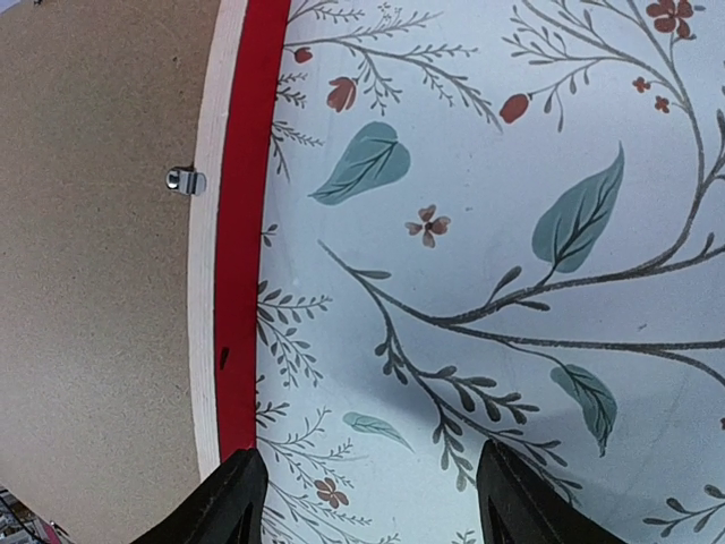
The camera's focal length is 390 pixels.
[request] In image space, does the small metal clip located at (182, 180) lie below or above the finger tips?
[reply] In the photo, the small metal clip located at (182, 180) is above the finger tips.
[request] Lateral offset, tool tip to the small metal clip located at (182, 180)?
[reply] Estimate: 65 mm left.
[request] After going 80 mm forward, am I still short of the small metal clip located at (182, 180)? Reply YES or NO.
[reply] NO.
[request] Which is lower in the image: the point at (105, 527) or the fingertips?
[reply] The point at (105, 527) is lower in the image.
